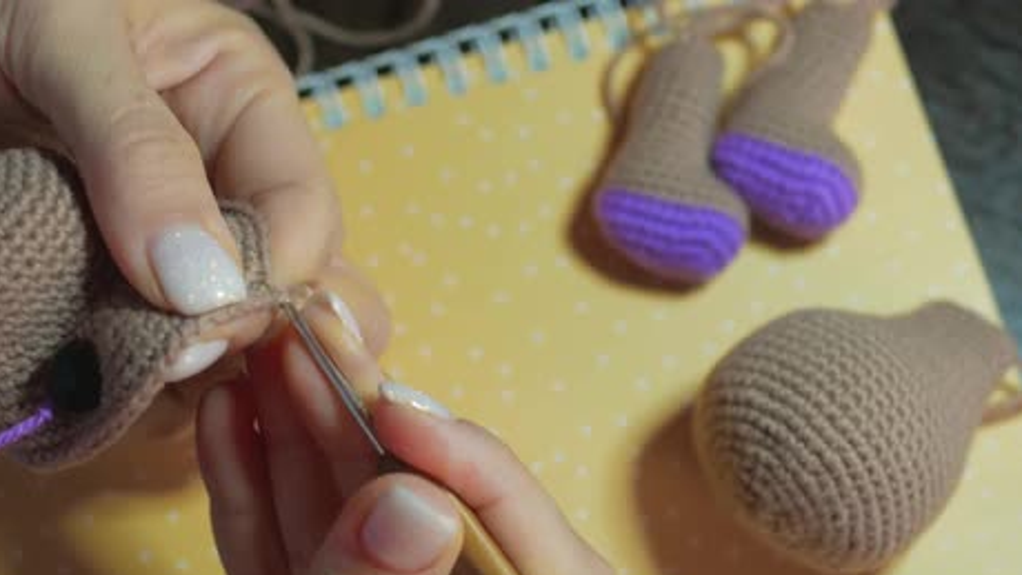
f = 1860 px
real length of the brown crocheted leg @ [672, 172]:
4.7 centimetres.
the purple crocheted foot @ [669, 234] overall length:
2.9 centimetres.
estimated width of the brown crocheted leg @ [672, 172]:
2.6 centimetres.
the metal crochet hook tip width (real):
0.3 centimetres.
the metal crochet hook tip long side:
2.9 centimetres.
